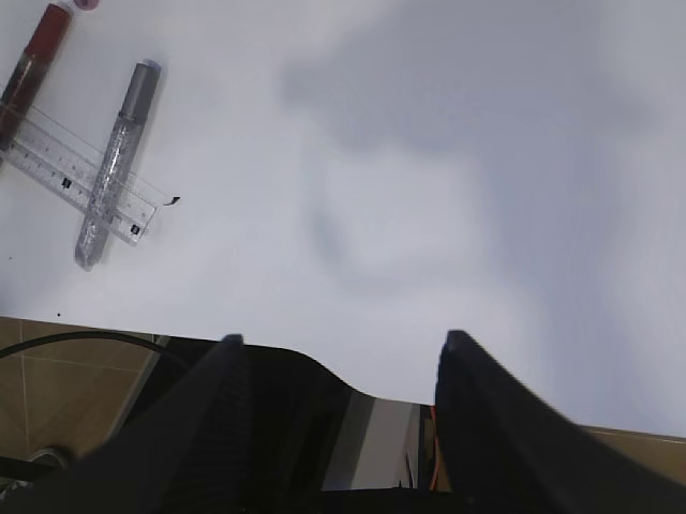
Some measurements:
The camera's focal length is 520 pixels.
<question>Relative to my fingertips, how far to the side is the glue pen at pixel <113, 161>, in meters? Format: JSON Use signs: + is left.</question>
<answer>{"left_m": 0.129}</answer>
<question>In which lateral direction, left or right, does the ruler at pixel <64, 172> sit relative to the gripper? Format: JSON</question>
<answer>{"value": "left"}</answer>
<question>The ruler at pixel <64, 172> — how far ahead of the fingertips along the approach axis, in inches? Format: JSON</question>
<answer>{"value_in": 8.3}</answer>
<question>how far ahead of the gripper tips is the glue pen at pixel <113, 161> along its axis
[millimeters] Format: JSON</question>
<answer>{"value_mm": 205}</answer>
